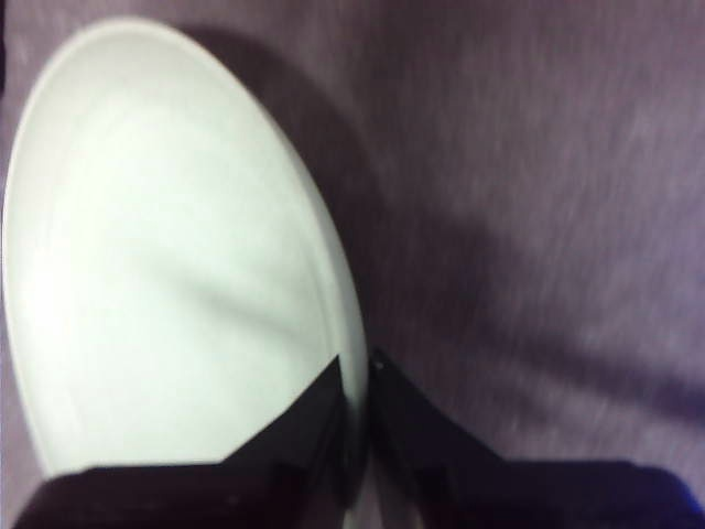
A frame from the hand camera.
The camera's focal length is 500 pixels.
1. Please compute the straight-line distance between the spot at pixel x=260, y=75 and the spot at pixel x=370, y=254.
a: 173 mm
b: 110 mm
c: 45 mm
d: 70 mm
d
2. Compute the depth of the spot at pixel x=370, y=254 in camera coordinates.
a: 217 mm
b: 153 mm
b
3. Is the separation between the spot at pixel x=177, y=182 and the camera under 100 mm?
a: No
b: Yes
a
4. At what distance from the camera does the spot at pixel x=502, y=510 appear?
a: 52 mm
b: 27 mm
a
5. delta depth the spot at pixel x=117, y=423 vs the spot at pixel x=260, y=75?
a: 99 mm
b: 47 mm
b
